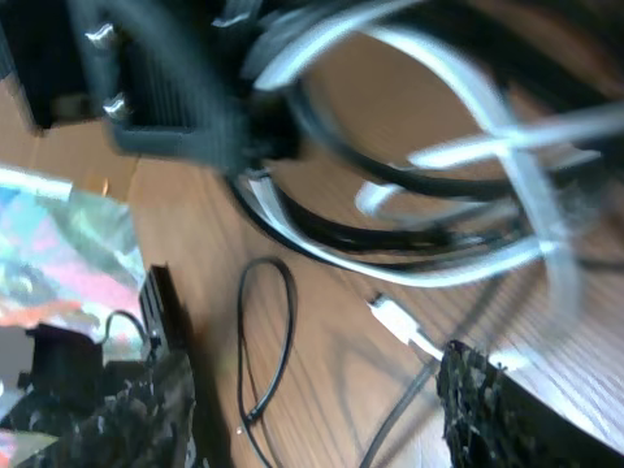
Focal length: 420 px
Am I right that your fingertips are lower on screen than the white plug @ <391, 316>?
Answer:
Yes.
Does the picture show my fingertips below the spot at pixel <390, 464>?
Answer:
No.
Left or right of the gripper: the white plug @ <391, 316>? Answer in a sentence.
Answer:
I'd say right.
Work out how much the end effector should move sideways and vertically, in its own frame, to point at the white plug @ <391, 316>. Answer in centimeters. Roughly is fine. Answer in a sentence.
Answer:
It's 5cm to the right and 8cm down.
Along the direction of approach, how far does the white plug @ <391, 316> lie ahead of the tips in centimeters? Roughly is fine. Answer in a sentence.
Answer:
It's 14cm.
